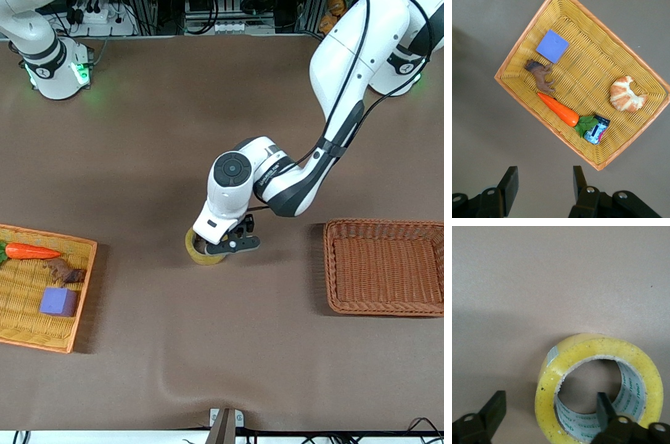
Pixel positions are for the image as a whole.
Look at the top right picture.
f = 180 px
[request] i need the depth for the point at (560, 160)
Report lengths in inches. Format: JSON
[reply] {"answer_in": 21.9}
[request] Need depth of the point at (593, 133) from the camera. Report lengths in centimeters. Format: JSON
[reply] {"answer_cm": 48.3}
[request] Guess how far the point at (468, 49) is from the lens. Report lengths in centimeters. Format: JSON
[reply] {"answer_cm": 52.7}
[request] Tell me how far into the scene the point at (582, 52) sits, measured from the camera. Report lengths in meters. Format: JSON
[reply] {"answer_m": 0.490}
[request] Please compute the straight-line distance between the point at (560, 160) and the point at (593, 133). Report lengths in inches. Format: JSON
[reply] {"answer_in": 5.9}
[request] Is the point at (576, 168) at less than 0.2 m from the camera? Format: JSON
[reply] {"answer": true}
